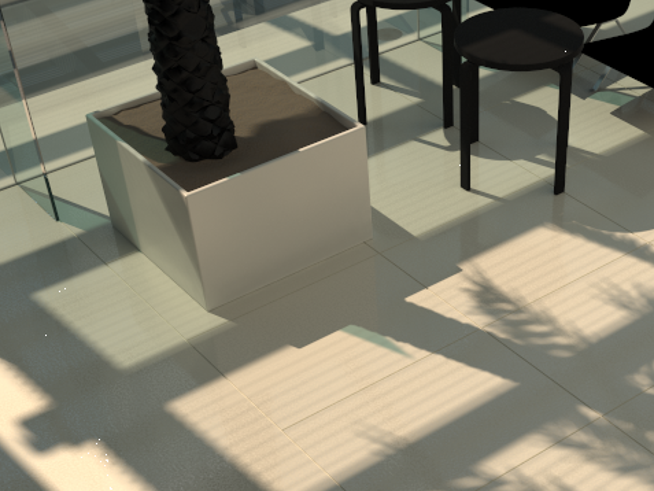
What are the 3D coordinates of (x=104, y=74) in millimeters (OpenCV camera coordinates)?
(-1221, -920, 7115)

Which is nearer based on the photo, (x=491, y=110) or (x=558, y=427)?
(x=558, y=427)

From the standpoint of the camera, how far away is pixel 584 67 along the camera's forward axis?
25.8 feet

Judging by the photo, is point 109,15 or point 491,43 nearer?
point 491,43

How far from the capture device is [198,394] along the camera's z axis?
5.43 metres

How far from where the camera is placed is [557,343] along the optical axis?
554 centimetres

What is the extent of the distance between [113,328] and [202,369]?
57cm

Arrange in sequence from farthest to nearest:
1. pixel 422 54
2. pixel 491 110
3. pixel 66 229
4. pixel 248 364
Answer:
pixel 422 54
pixel 491 110
pixel 66 229
pixel 248 364

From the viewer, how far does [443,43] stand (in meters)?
7.02

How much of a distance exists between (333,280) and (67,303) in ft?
4.29

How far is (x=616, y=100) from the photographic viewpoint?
24.5 ft

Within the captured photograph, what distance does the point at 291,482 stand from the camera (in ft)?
16.1

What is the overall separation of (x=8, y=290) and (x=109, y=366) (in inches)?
34.4

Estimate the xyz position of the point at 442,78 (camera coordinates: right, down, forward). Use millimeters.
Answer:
(740, -1038, 7838)

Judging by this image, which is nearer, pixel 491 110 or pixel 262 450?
pixel 262 450

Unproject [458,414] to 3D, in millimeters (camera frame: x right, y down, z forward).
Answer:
(572, 734, 5179)

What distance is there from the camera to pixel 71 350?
5.77 meters

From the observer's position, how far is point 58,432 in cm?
529

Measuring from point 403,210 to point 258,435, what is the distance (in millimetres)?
1879

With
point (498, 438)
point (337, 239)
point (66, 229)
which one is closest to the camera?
point (498, 438)

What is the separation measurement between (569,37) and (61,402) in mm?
3179

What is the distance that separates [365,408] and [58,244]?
2130mm

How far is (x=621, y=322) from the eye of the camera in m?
5.63
